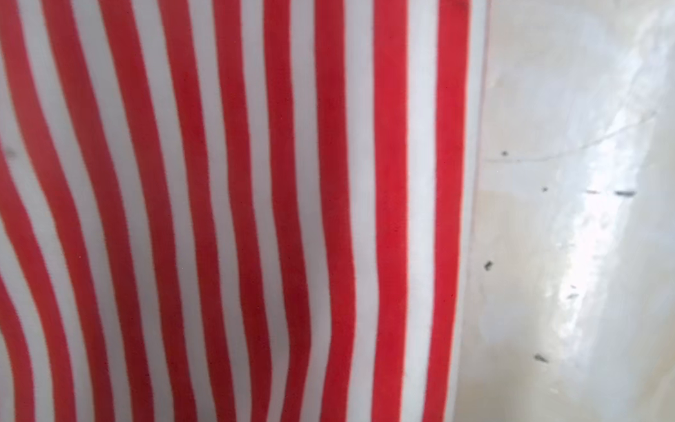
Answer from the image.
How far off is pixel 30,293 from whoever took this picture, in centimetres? Approx. 9.8 centimetres.
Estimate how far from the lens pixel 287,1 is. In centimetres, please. Approx. 7.6 centimetres.
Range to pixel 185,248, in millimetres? Approx. 91 millimetres.
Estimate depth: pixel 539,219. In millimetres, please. Approx. 82 millimetres.
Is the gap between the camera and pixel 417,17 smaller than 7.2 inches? Yep.
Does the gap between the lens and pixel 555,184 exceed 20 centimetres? Nope.
